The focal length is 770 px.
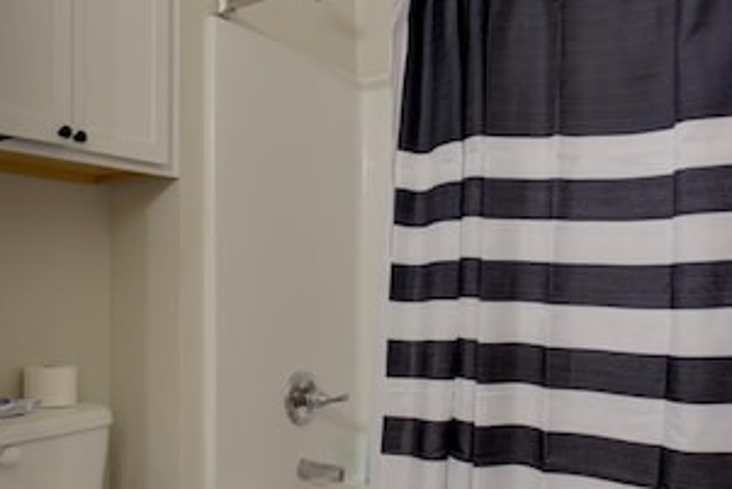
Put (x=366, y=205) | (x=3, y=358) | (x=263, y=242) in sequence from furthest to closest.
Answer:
(x=366, y=205), (x=263, y=242), (x=3, y=358)

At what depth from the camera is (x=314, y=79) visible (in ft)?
8.60

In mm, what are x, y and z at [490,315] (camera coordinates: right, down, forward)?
(267, 158, 1716)

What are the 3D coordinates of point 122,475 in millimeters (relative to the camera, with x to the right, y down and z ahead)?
(-729, 691, 2202)

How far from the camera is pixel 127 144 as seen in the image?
6.57 ft

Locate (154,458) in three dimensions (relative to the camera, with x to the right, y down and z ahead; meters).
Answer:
(-0.61, 0.62, 2.14)

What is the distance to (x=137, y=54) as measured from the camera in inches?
80.8

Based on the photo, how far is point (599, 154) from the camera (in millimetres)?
1654

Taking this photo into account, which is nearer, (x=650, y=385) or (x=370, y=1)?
(x=650, y=385)

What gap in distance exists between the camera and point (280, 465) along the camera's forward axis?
7.76ft

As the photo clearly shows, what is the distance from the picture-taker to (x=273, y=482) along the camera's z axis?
2.33 meters

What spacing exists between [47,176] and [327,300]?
101cm

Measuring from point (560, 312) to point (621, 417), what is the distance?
242 millimetres

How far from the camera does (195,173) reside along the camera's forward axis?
2.18 metres

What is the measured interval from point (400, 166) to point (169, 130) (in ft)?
2.27

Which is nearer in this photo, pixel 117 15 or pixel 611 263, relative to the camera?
pixel 611 263

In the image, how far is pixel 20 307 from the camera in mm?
2016

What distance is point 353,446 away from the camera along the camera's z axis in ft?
8.95

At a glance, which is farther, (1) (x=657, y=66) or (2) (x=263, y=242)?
(2) (x=263, y=242)

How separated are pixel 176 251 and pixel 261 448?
66 centimetres

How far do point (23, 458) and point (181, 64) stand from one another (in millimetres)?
1142

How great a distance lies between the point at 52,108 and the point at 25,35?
0.57 feet

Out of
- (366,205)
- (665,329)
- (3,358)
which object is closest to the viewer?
(665,329)
